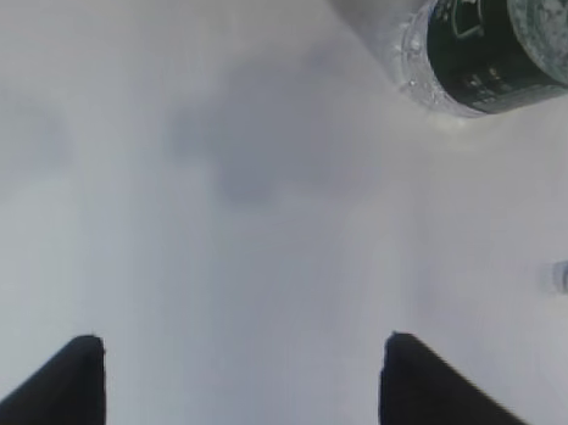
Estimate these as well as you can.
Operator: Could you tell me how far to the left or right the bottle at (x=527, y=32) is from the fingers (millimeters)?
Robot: 94mm to the right.
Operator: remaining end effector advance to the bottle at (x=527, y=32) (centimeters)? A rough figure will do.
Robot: Looks like 11cm.
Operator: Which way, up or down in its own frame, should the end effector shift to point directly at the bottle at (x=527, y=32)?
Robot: Shift up.
